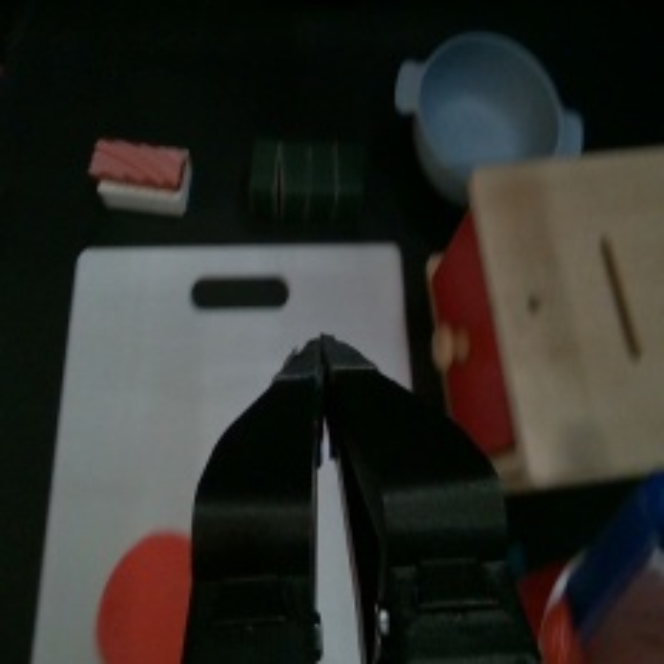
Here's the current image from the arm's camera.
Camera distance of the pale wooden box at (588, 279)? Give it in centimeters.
26.2 cm
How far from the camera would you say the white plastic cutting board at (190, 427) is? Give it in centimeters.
33.6 cm
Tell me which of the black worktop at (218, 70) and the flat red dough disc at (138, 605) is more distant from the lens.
The black worktop
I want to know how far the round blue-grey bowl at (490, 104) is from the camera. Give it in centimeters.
40.8 cm
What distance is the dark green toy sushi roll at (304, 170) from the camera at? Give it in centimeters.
36.5 cm
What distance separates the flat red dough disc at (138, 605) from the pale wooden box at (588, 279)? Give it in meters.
0.324 m
